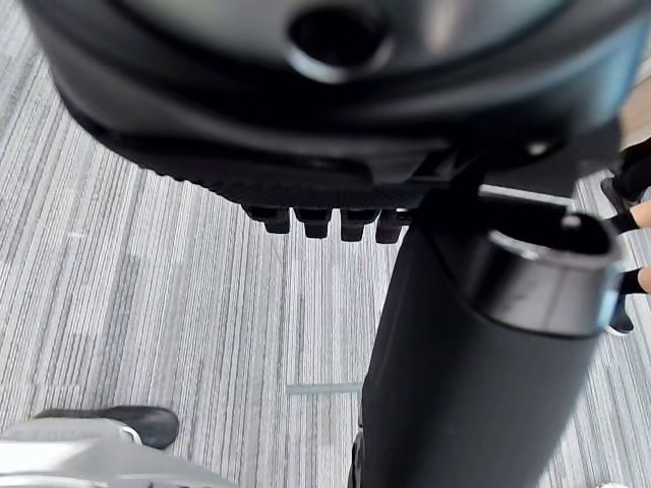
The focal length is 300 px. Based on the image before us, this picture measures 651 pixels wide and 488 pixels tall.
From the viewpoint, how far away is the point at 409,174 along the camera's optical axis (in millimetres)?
62

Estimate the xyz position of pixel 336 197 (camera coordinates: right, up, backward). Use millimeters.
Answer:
(-1, 16, -80)

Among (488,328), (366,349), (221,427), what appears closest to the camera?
(488,328)

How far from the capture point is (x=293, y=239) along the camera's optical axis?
68.3 cm

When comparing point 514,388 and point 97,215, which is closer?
point 514,388

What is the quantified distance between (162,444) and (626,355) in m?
1.429

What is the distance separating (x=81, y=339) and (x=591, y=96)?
25.98 inches

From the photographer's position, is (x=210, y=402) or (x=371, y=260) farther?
(x=371, y=260)

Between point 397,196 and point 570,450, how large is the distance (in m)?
1.112

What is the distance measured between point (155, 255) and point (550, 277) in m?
0.646

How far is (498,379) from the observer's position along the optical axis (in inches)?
1.70

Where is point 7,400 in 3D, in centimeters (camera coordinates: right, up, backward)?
(-49.2, -20.9, -43.5)

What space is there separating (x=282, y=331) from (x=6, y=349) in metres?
0.426

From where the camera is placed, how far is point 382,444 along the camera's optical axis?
0.063m

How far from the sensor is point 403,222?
0.105 meters

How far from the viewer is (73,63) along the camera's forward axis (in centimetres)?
5.5

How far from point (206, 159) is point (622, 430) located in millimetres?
1392

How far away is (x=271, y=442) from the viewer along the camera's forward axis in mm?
549

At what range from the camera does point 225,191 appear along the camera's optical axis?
0.077 meters

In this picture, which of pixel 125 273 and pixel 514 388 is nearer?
pixel 514 388

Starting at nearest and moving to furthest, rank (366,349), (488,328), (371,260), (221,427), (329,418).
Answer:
(488,328)
(221,427)
(329,418)
(366,349)
(371,260)

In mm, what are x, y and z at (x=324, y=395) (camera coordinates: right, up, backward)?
(-28, -274, -608)

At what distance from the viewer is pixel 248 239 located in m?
0.643
